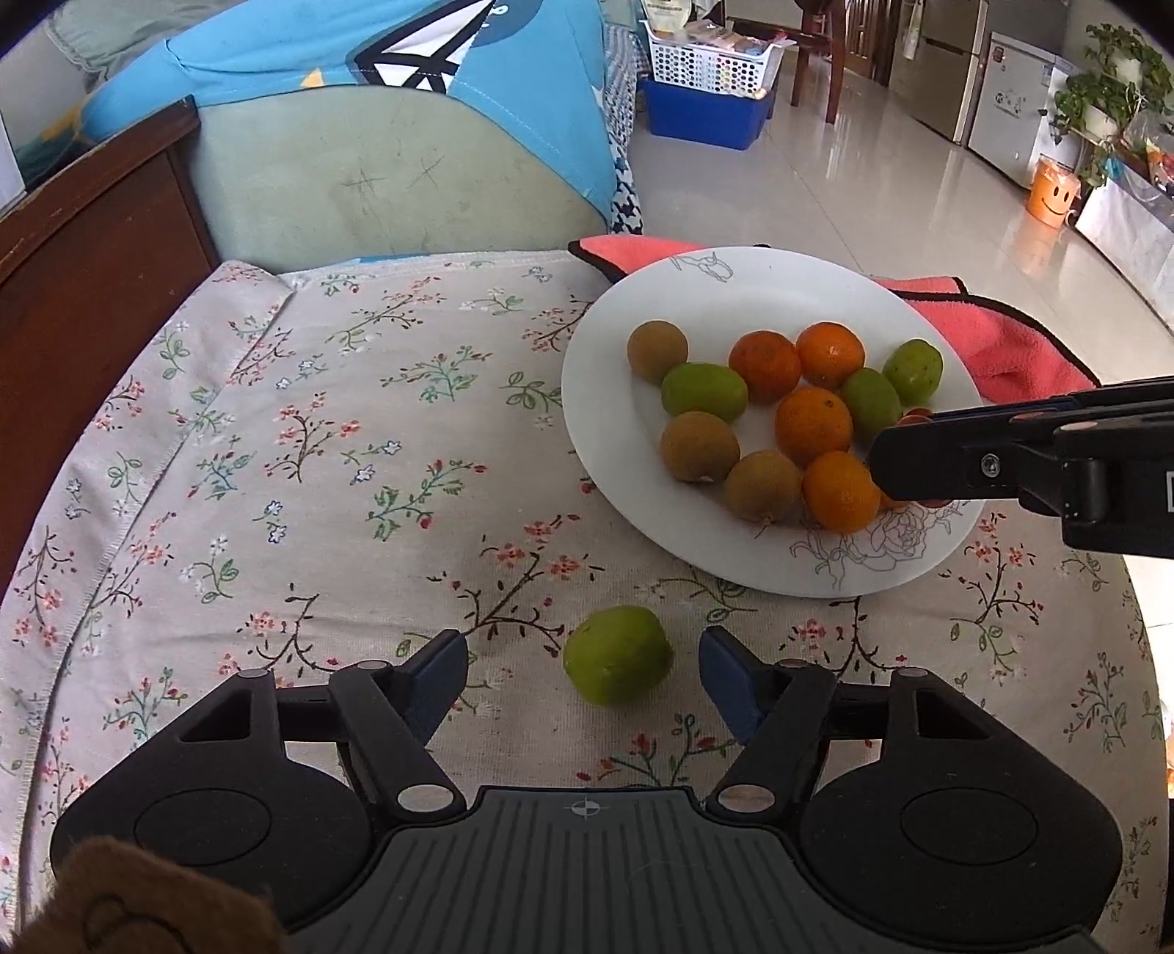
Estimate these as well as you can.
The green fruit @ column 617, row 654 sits 15.5 centimetres from the camera.
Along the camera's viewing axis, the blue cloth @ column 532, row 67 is 25.1 centimetres out.
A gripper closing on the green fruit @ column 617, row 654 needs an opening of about 3.1 centimetres.
